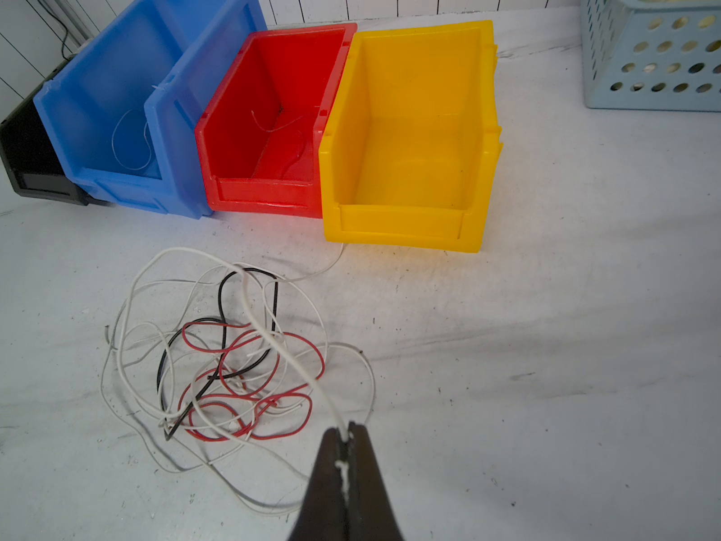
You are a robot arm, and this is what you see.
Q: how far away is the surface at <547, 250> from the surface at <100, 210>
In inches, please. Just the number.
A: 18.8
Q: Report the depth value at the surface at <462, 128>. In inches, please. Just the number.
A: 12.3
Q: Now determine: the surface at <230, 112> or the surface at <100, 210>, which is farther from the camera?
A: surface at <100, 210>
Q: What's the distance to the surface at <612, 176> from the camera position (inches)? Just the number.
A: 10.6
